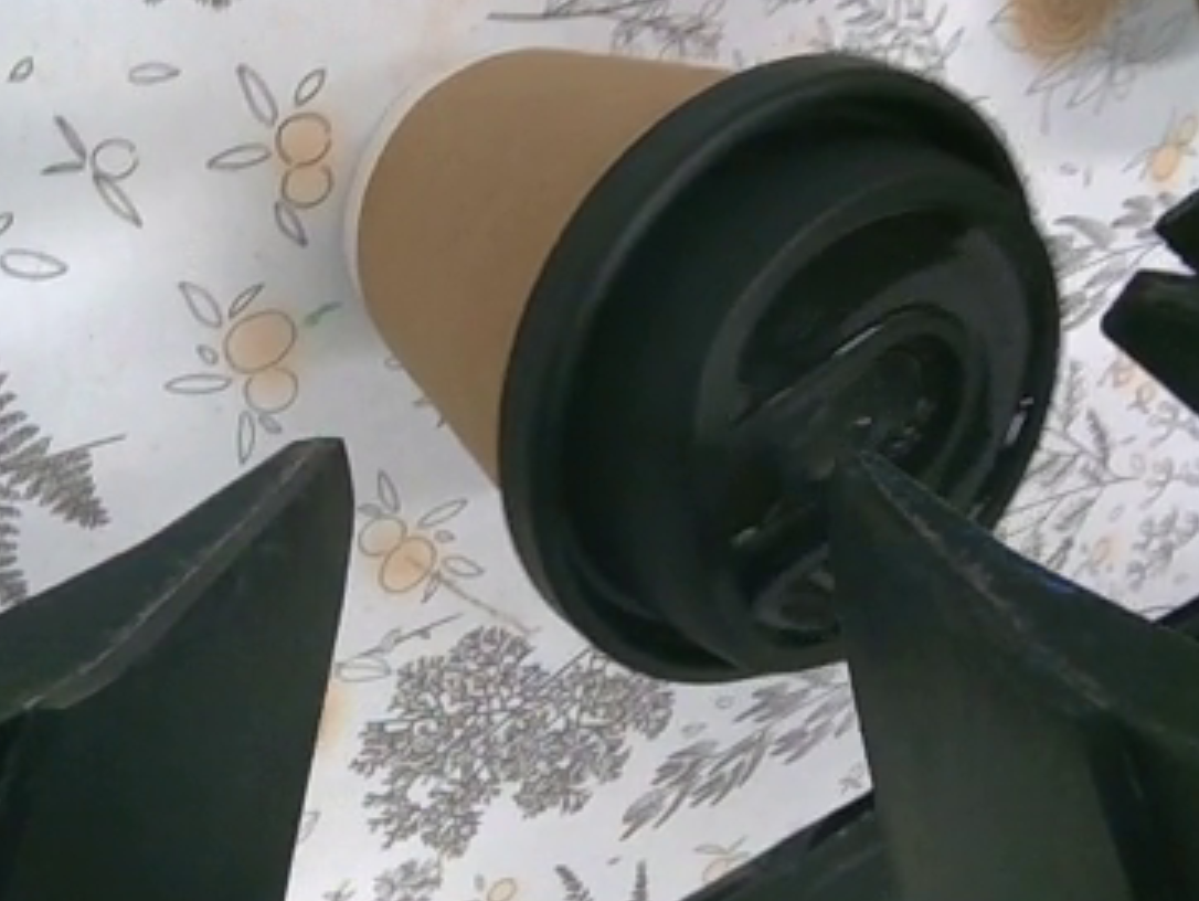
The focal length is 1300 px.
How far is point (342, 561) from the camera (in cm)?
15.0
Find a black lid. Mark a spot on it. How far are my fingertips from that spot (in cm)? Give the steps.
Where the fingertips would meet: pixel (585, 477), depth ≈ 14.9 cm
Black lid: pixel (803, 276), depth ≈ 15.1 cm
Ahead = object depth − fingertip depth = 15.1 − 14.9 = 0.2 cm
Right of the fingertips ≈ 2.5 cm
Down from the fingertips ≈ -2.3 cm
Distance = √(ahead² + right² + down²) = √(0.2² + 2.5² + (-2.3)²) = 3.4 cm
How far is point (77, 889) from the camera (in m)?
0.074
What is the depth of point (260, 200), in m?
0.221
